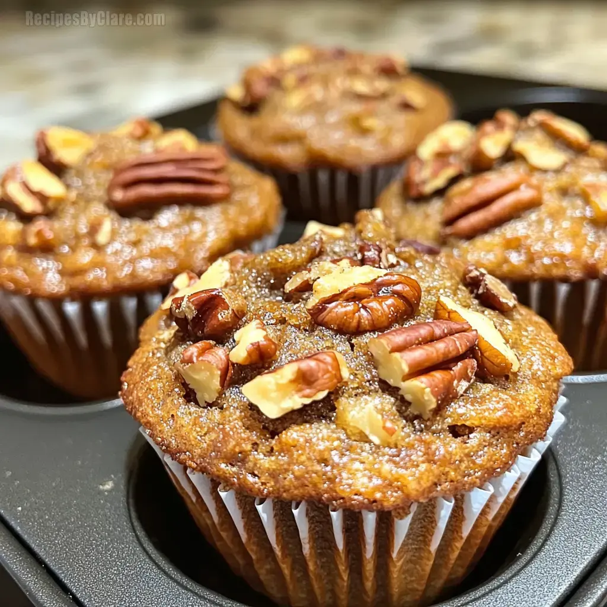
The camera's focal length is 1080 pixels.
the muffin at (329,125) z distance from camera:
30.4 cm
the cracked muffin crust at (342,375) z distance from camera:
20.2 cm
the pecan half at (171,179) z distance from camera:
26.2 cm
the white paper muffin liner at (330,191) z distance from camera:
30.8 cm
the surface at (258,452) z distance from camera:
20.1 cm
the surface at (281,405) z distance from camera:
19.9 cm
